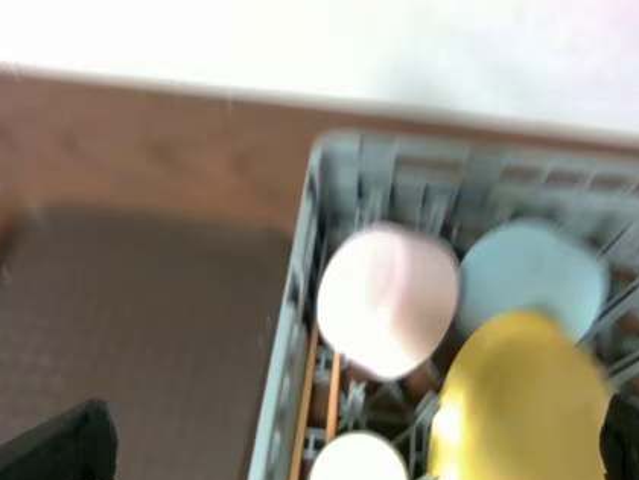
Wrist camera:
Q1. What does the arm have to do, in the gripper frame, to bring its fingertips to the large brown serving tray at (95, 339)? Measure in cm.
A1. left 23.0 / down 17.7 / forward 29.9

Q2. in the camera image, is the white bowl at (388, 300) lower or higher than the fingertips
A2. Higher.

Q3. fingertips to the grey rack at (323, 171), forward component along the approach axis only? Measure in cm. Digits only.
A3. 34.9

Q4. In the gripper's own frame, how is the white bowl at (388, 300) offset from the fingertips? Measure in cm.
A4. right 2.6 / down 9.4 / forward 22.2

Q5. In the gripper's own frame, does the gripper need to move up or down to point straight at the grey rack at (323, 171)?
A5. down

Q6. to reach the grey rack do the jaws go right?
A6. No.

